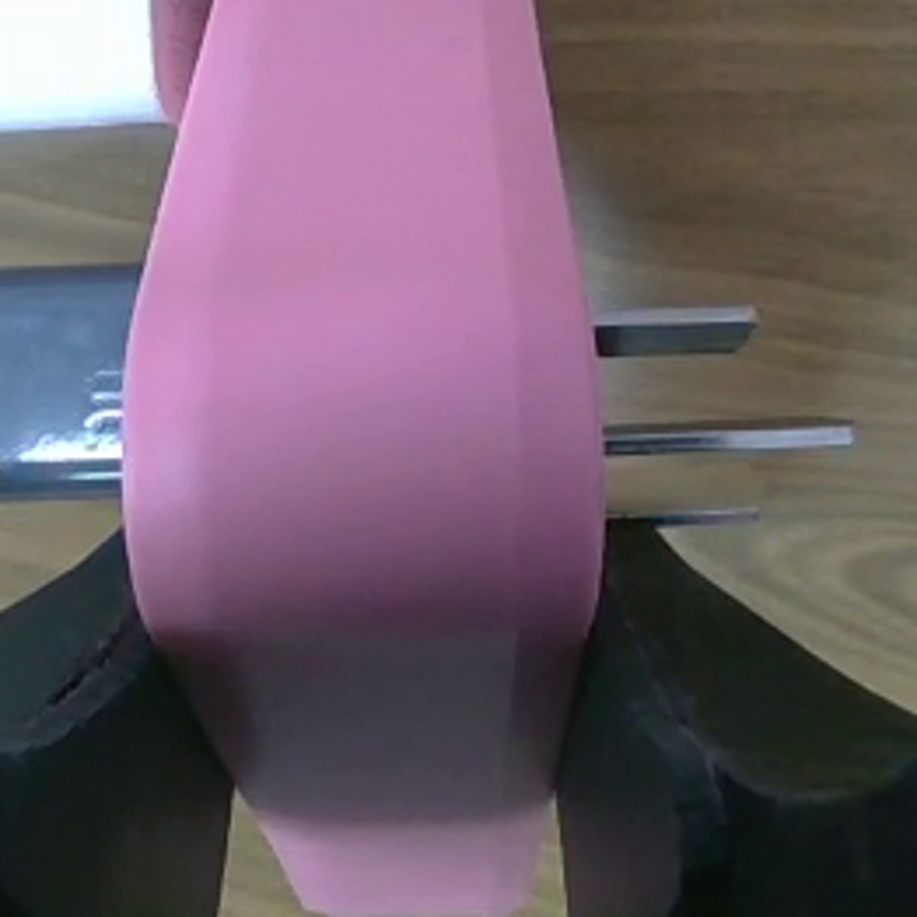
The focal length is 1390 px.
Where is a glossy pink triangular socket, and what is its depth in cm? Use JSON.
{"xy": [365, 432], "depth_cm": 9.3}
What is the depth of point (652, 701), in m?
0.08
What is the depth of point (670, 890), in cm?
6.2
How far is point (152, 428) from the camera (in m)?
0.09
